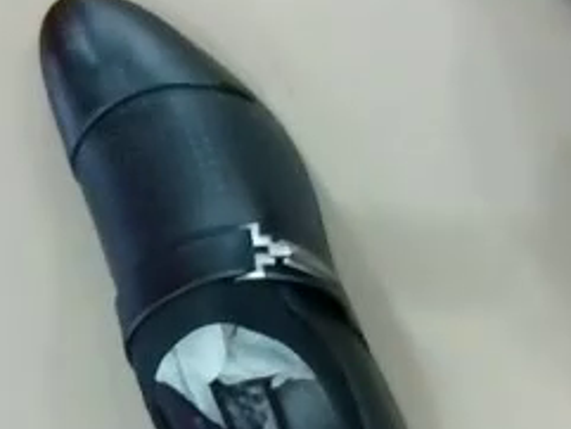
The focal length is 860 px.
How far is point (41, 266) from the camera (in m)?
0.42
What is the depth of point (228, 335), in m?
0.30
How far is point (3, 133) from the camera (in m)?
0.42
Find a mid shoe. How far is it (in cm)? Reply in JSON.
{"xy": [221, 290], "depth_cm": 30.2}
